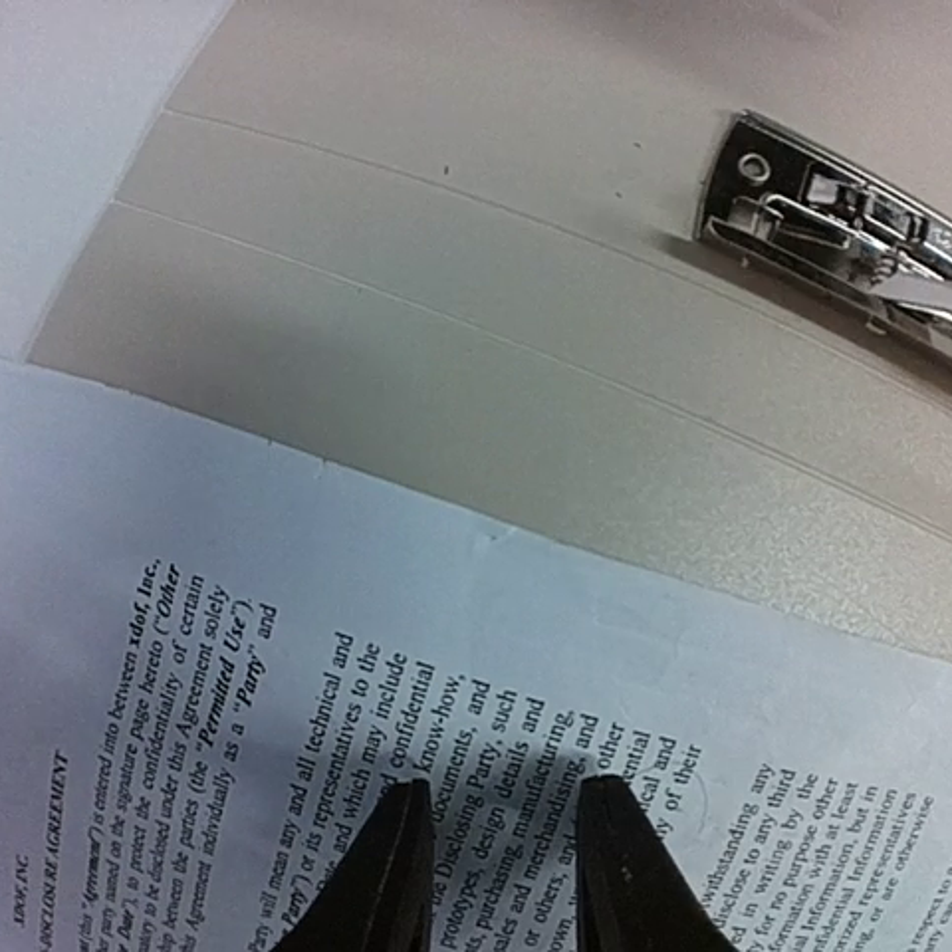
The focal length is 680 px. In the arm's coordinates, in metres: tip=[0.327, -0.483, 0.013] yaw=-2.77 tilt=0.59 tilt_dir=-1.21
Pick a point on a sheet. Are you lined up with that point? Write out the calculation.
Sheet: pixel (383, 675)
Spot straight below the gripper: (500, 811)
Offset right in the picture ≈ -0.017 m
Offset up in the picture ≈ 0.022 m
Picture right, in the arm's axes = (cos(yaw), sin(yaw)) = (cos(-2.77), sin(-2.77)) = (-0.932, -0.363)
Picture up, in the arm's axes = (-sin(yaw), cos(yaw)) = (0.363, -0.932)
Move = offset right × picture right + offset up × picture up = -0.017 × (-0.932, -0.363) + 0.022 × (0.363, -0.932) = (0.024, -0.014) m
Target = tip + move = (0.327, -0.483) + (0.024, -0.014) = (0.351, -0.497) m
Length of the move = √(0.024² + (-0.014)²) = 0.028 m
Lined up (within 0.02 m)? 0.028 ≥ 0.02, so no
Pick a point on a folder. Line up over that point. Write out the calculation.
Folder: pixel (482, 338)
Spot straight below the gripper: (500, 811)
Offset right in the picture ≈ -0.003 m
Offset up in the picture ≈ 0.073 m
Picture right, in the arm's axes = (cos(yaw), sin(yaw)) = (cos(-2.77), sin(-2.77)) = (-0.932, -0.363)
Picture up, in the arm's axes = (-sin(yaw), cos(yaw)) = (0.363, -0.932)
Move = offset right × picture right + offset up × picture up = -0.003 × (-0.932, -0.363) + 0.073 × (0.363, -0.932) = (0.029, -0.067) m
Target = tip + move = (0.327, -0.483) + (0.029, -0.067) = (0.356, -0.550) m
Length of the move = √(0.029² + (-0.067)²) = 0.073 m
Lined up before moving (within 0.02 m)? 0.073 ≥ 0.02, so no
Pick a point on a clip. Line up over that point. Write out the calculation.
Clip: pixel (909, 278)
Spot straight below the gripper: (500, 811)
Offset right in the picture ≈ 0.069 m
Offset up in the picture ≈ 0.084 m
Picture right, in the arm's axes = (cos(yaw), sin(yaw)) = (cos(-2.77), sin(-2.77)) = (-0.932, -0.363)
Picture up, in the arm's axes = (-sin(yaw), cos(yaw)) = (0.363, -0.932)
Move = offset right × picture right + offset up × picture up = 0.069 × (-0.932, -0.363) + 0.084 × (0.363, -0.932) = (-0.034, -0.103) m
Target = tip + move = (0.327, -0.483) + (-0.034, -0.103) = (0.293, -0.586) m
Length of the move = √((-0.034)² + (-0.103)²) = 0.108 m
Lined up before moving (within 0.02 m)? 0.108 ≥ 0.02, so no
